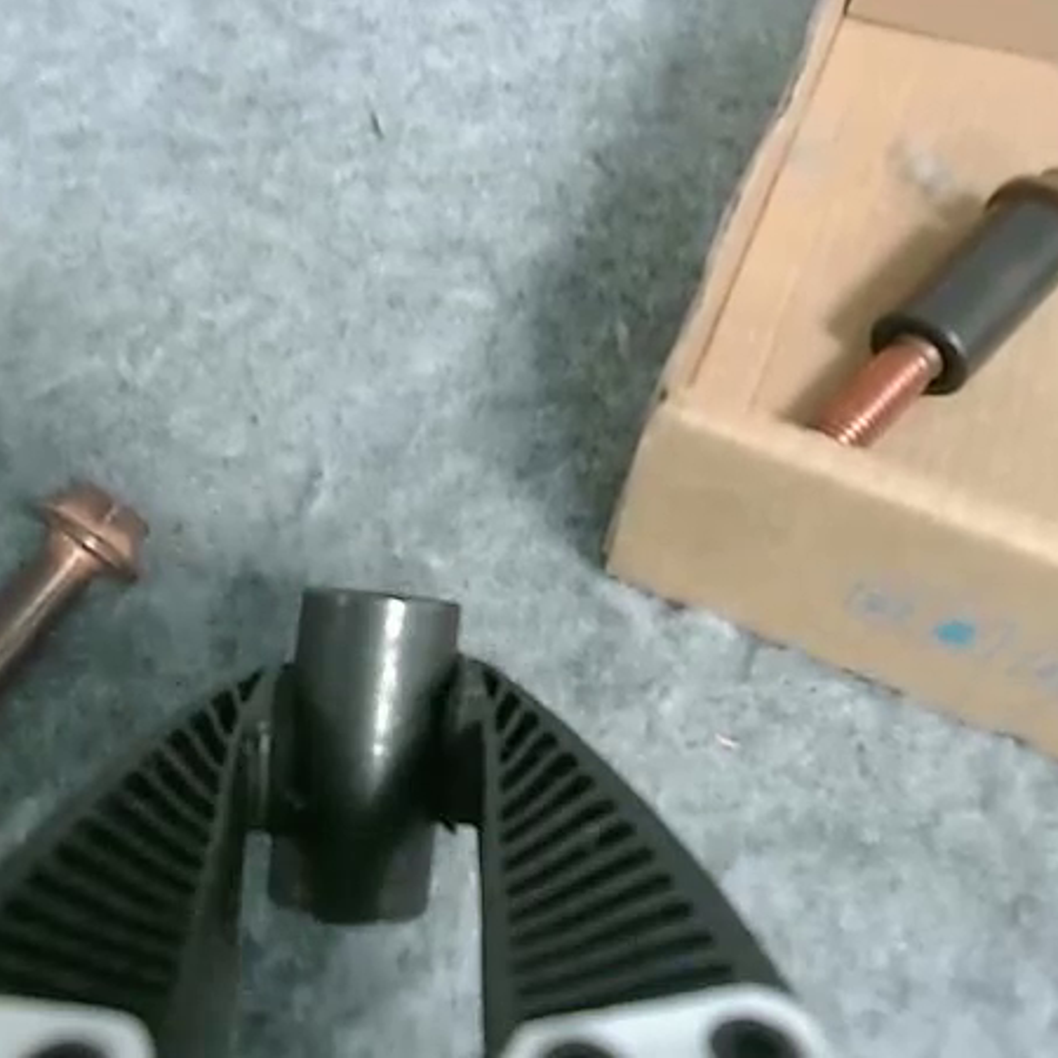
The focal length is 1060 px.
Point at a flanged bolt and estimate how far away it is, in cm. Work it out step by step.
Pixel: (1038, 233)
Opposite edges: (928, 278), (996, 346)
Apparent size = sqrt((996 - 928)**2 + (346 - 278)**2) = 96 px
True size ~ 1.6 cm
Depth = focal length * true size / apparent size = 1060 * 1.6 / 96 = 17.7 cm
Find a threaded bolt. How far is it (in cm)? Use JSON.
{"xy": [97, 534], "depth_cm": 16.5}
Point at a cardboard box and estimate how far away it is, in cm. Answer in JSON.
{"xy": [960, 563], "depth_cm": 12.5}
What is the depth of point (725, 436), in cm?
12.5
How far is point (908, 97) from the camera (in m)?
0.216
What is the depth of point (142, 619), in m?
0.172
